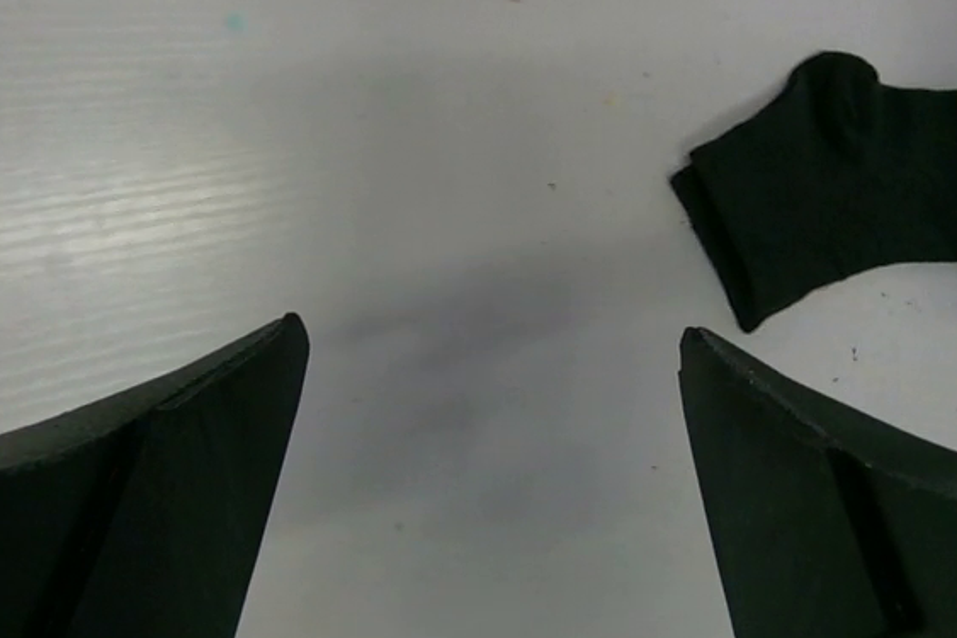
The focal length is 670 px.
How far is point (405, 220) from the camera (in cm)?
24.7
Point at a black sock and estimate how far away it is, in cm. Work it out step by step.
Pixel: (857, 174)
Edges: (845, 55), (897, 261)
Apparent size = sqrt((897 - 845)**2 + (261 - 55)**2) = 212 px
True size ~ 10.2 cm
Distance = focal length * true size / apparent size = 670 * 10.2 / 212 = 32.2 cm
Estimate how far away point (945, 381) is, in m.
0.331
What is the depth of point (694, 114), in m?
0.286
